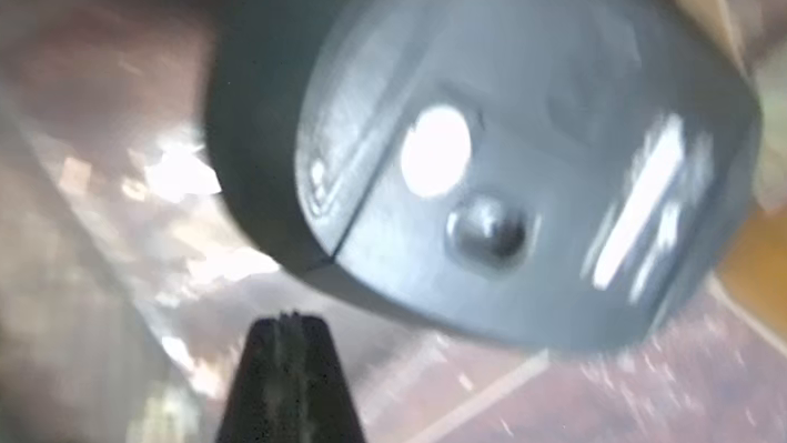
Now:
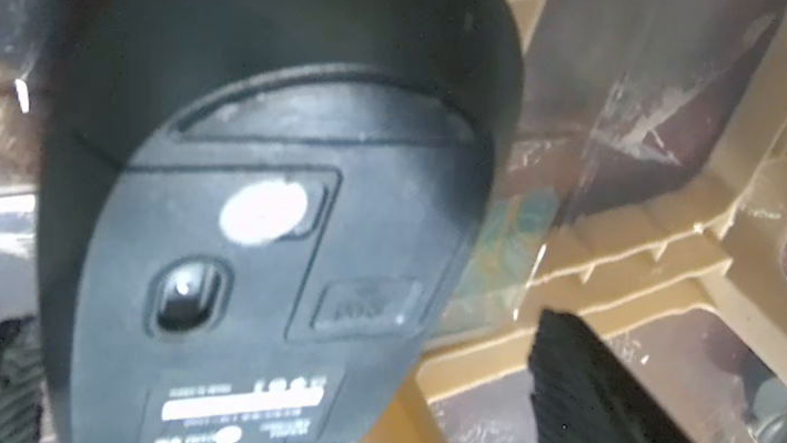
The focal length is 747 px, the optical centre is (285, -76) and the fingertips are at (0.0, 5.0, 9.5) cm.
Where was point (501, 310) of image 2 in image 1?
out of view
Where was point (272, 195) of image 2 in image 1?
[423, 140]
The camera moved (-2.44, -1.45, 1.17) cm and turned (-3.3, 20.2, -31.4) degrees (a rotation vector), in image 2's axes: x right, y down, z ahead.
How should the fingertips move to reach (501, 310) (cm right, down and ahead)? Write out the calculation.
Match in image 1: out of view, so can't triangulate
Depth by eye ~ 19.4 cm
Right of the camera ~ 5.6 cm
Down from the camera ~ 9.4 cm
Offset = (right, down, depth) - fingertips = (5.6, 9.4, 19.4) - (0.0, 5.0, 9.5) = (5.6, 4.4, 9.9) cm
Between the fingers? no
